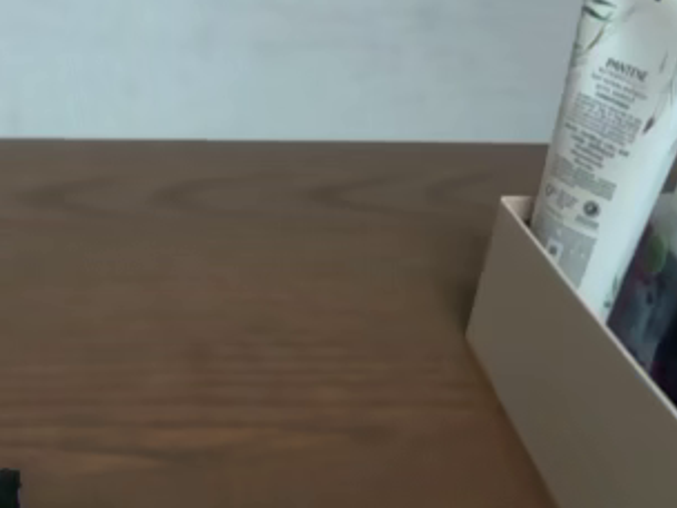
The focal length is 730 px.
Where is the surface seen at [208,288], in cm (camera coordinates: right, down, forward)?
(-7.6, 2.0, 42.9)

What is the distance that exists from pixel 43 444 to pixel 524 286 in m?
0.23

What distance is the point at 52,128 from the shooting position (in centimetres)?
58.2

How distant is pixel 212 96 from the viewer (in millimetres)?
597

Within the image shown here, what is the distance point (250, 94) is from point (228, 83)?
20 millimetres

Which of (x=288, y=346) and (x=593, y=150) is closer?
(x=593, y=150)

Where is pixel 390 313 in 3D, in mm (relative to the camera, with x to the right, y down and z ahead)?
(31, 35, 429)

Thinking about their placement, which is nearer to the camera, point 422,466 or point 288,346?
point 422,466

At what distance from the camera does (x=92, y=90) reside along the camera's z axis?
22.56 inches

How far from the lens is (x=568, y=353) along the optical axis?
0.30 metres

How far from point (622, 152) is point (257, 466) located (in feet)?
0.69

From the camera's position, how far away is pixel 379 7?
1.924ft

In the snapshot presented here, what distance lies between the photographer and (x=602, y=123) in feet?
1.03

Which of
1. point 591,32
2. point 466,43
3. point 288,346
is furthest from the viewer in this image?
point 466,43

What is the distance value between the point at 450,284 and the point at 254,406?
0.552ft

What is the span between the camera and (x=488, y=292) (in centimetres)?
37.8

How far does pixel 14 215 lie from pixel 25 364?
157 mm

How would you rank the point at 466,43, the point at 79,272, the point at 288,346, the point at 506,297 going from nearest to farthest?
the point at 506,297 < the point at 288,346 < the point at 79,272 < the point at 466,43

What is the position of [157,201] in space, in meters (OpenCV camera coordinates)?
(-0.128, -0.037, 0.515)

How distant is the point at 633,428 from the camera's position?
257 mm

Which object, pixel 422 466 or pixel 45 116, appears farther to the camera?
pixel 45 116

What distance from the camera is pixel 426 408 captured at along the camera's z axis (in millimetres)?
361
